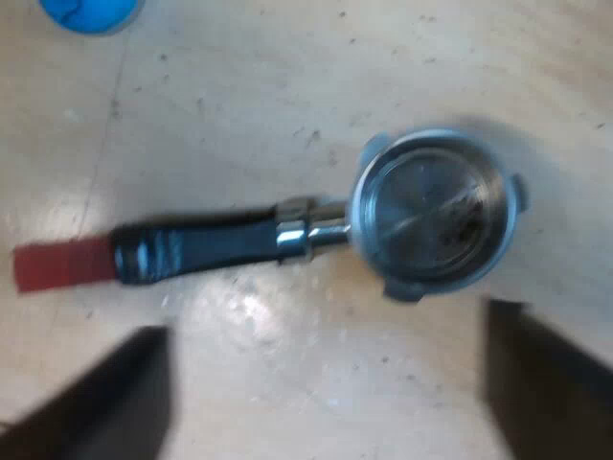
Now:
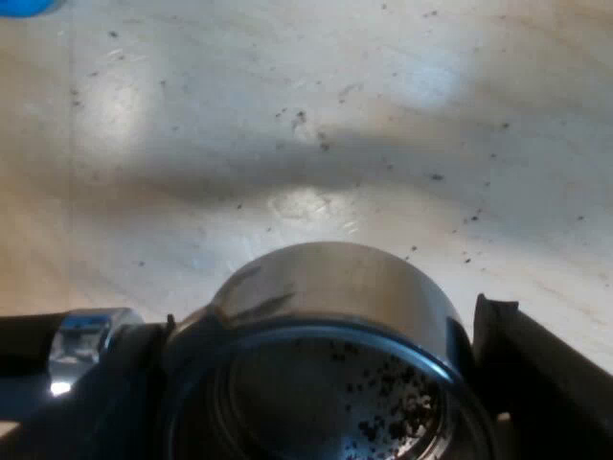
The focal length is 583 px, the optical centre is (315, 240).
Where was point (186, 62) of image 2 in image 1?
[222, 97]
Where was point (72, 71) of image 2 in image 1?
[118, 98]
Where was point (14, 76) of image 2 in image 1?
[63, 98]
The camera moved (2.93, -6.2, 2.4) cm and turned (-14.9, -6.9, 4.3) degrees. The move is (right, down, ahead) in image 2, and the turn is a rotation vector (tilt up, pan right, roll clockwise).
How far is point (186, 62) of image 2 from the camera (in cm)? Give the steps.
Same point in image 1: (222, 97)
Lens distortion: small
With the camera's turn undone = (222, 97) rotated by (14.9, 6.9, -4.3) degrees = (270, -70)
Disparity in y = -70 - 62 = -132 px
Pixels from centre = -70 - 240 = -310 px
Depth = (focal length · move down - pixels from centre · move ahead) / disparity = (583 · (-6.2) - (-310) · 2.4) / (-132) = (-3614.6 - (-744)) / (-132) = -2870.6 / (-132) = 21.7 cm
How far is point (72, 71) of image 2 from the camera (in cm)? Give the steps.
Same point in image 1: (118, 98)
Lens distortion: small
With the camera's turn undone = (118, 98) rotated by (14.9, 6.9, -4.3) degrees = (162, -55)
Disparity in y = -55 - 71 = -126 px
Pixels from centre = -55 - 240 = -295 px
Depth = (focal length · move down - pixels from centre · move ahead) / disparity = (583 · (-6.2) - (-295) · 2.4) / (-126) = (-3614.6 - (-708)) / (-126) = -2906.6 / (-126) = 23.1 cm
